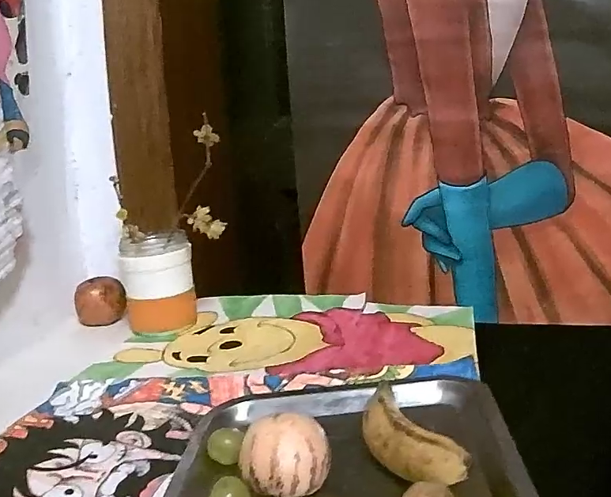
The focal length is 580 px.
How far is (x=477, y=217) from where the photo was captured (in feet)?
2.878

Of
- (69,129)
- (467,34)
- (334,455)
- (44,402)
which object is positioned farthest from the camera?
(467,34)

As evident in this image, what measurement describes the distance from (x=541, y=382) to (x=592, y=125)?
422mm

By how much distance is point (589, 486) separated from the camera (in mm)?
914

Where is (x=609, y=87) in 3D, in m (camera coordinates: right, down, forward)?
(0.453, -0.266, 0.794)

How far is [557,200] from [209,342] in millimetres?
561

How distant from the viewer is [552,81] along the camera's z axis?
814 mm

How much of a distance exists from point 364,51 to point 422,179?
21.3 cm

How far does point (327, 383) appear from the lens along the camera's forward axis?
458 millimetres

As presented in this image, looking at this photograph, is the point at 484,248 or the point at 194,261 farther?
the point at 484,248

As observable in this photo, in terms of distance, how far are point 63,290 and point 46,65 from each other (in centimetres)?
30.2

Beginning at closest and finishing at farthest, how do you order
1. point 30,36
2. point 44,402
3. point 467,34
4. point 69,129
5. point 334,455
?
point 334,455 < point 44,402 < point 30,36 < point 69,129 < point 467,34

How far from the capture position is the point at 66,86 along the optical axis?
742 mm

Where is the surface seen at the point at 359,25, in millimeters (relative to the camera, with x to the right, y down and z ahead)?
(82, -345, 862)

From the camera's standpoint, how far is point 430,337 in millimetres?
589

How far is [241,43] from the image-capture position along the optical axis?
905 mm

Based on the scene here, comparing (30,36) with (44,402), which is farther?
(30,36)

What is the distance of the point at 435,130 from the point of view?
34.18 inches

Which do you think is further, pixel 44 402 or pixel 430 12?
pixel 430 12

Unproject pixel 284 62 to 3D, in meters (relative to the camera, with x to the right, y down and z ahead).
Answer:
(-0.030, -0.293, 0.898)

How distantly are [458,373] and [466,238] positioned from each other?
1.599 feet

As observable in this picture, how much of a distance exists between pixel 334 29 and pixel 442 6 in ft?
0.543

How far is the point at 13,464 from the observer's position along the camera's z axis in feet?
1.244
